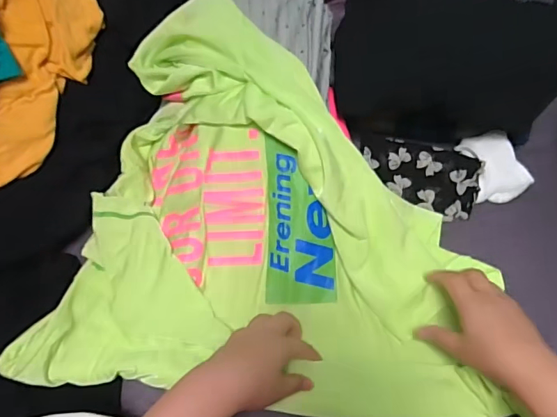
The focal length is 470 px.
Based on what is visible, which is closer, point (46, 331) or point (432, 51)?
point (46, 331)

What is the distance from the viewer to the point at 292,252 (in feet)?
1.883

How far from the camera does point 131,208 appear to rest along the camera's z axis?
0.639 meters

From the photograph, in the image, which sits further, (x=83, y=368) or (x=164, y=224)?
(x=164, y=224)

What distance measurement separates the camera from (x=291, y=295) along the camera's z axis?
0.574 meters

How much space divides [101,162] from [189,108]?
15.3 centimetres

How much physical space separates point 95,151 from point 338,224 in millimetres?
351

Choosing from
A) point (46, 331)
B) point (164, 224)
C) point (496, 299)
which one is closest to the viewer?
point (496, 299)

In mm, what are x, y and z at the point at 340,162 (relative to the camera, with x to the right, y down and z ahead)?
(75, -54, 572)

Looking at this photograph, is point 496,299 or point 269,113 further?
point 269,113

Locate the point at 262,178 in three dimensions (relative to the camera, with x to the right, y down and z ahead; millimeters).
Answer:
(-20, -37, 588)

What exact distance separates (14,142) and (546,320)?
28.47 inches

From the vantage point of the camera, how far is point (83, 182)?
0.655 metres

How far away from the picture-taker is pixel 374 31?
647 millimetres

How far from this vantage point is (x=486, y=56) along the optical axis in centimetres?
65.3

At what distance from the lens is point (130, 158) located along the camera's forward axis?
0.675m

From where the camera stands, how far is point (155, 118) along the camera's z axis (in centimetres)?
68.8

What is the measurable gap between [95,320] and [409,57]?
0.539 meters

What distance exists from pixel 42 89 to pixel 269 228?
33.9 cm

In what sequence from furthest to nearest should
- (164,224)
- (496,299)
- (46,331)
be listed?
(164,224)
(46,331)
(496,299)

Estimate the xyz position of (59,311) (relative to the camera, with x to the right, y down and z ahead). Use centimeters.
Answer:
(-25.3, 12.1, 55.2)

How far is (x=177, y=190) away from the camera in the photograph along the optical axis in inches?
24.20

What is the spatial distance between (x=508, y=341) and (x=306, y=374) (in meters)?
0.224
